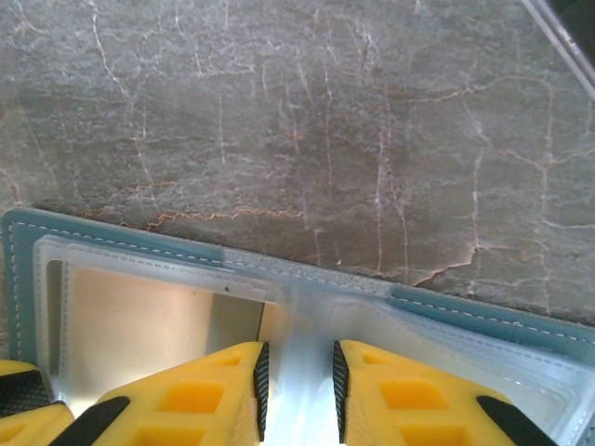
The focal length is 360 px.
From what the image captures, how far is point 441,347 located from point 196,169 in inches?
2.88

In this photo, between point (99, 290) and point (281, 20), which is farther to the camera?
point (99, 290)

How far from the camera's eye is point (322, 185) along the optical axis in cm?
8.5

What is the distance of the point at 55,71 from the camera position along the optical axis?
85mm

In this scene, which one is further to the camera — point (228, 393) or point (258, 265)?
point (258, 265)

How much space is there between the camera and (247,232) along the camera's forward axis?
9.1 centimetres

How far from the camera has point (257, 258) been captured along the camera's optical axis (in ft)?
0.298

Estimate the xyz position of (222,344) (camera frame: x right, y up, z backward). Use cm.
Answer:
(-2.1, -3.3, -9.6)

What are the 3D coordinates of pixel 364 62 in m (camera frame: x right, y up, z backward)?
(0.014, 0.033, -0.077)

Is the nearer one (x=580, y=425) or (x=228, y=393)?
(x=228, y=393)

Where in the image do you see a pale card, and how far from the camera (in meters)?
(140, 325), 0.097 meters

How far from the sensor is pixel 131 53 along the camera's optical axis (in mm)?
82

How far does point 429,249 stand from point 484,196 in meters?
0.017

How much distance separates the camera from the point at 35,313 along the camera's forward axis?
0.103 m

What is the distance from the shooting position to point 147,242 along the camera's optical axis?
93 mm

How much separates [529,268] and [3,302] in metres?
0.142

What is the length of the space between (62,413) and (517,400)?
0.108 metres

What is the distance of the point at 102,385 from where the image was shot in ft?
0.340
